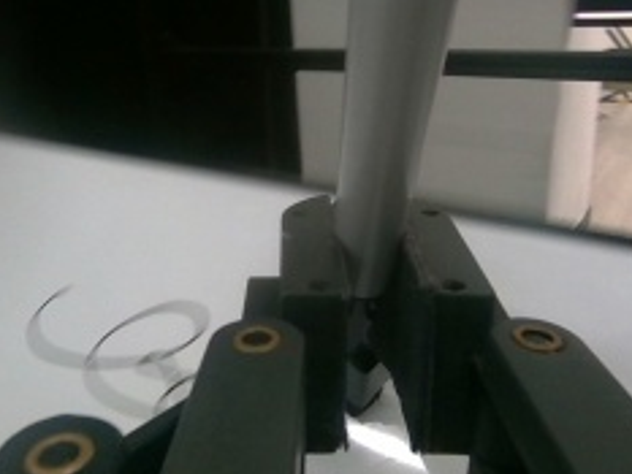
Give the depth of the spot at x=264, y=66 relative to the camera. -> Roughly 126.7 centimeters.
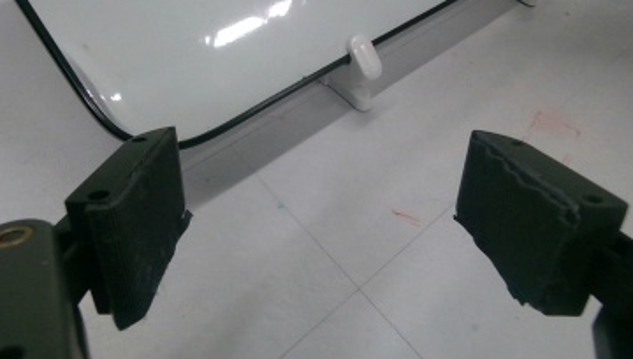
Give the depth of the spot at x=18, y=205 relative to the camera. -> Roughly 15.9 centimeters.
